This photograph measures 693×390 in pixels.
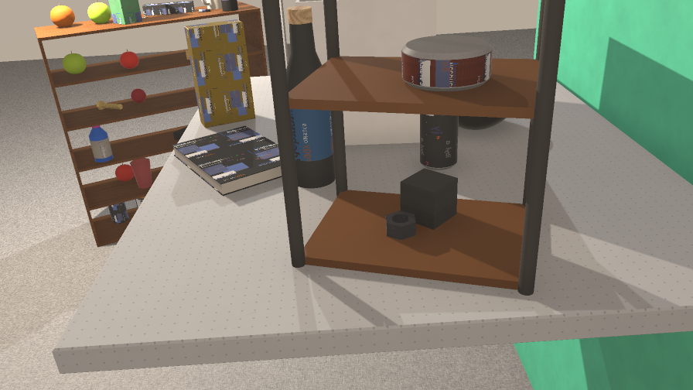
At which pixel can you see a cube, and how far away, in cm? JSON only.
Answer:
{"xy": [429, 197], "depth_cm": 64.3}

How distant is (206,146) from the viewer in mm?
903

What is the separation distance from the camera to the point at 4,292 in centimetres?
203.7

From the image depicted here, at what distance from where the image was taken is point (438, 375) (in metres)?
1.571

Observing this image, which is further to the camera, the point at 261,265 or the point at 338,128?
the point at 338,128

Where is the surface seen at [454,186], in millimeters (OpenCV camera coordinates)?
(123, -10, 665)

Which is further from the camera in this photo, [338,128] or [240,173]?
[240,173]

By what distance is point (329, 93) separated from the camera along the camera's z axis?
552 millimetres

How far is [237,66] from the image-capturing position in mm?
1015

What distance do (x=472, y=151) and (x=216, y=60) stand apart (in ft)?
1.495

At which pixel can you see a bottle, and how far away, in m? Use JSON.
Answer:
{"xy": [306, 121], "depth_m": 0.749}

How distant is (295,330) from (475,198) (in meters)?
0.320

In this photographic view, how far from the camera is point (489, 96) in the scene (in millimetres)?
517

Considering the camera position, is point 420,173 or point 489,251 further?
point 420,173

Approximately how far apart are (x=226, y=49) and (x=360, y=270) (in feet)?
1.809

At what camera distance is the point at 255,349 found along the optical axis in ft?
1.744

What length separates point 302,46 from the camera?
2.364ft

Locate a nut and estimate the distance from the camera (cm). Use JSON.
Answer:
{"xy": [401, 225], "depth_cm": 63.5}

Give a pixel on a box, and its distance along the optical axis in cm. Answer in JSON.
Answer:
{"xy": [220, 72], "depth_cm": 100.6}

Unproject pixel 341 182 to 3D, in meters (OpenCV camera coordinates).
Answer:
(-0.006, -0.016, 0.749)

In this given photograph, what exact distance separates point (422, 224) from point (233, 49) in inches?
20.45
